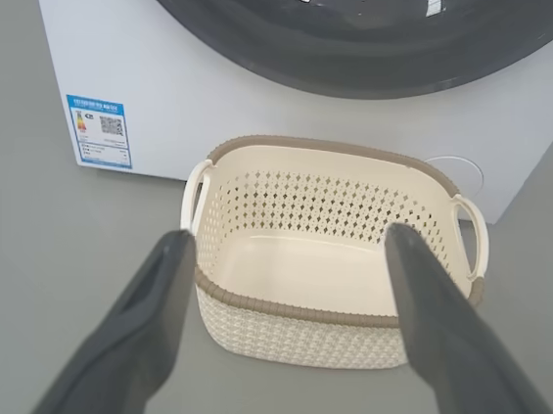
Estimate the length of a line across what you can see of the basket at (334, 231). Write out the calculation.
Actual size ≈ 23.7 cm
Edges: (320, 366), (344, 145)
Size in pixels = √((344 - 320)² + (366 - 145)²) = 222 px
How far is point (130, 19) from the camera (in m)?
0.475
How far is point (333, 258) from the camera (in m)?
0.600
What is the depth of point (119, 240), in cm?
56.5
